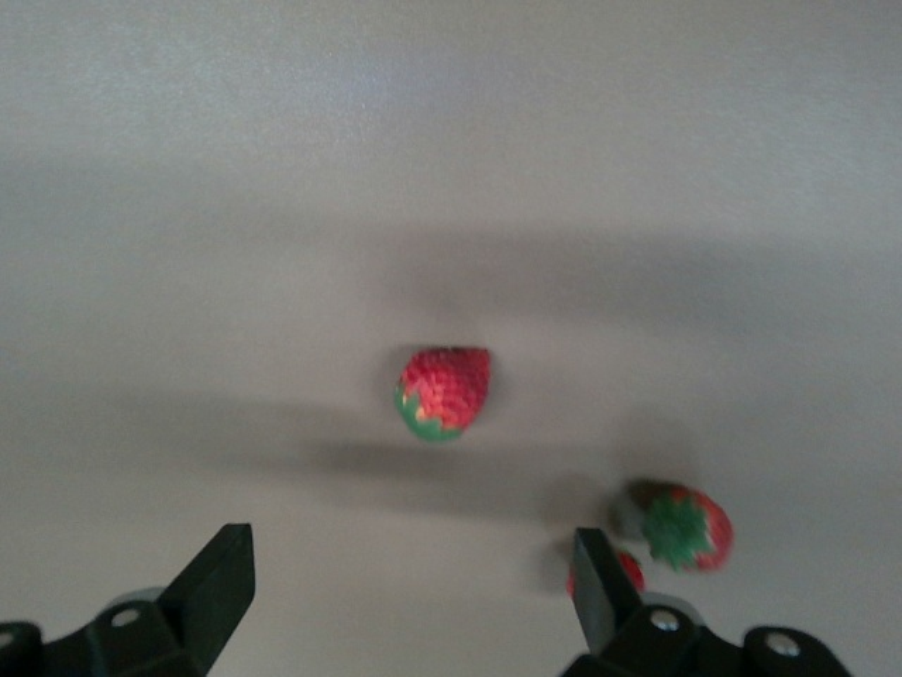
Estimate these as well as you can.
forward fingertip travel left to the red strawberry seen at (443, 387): 1.0 inches
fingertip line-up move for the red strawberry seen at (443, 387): 0.3 inches to the right; 1.6 inches up
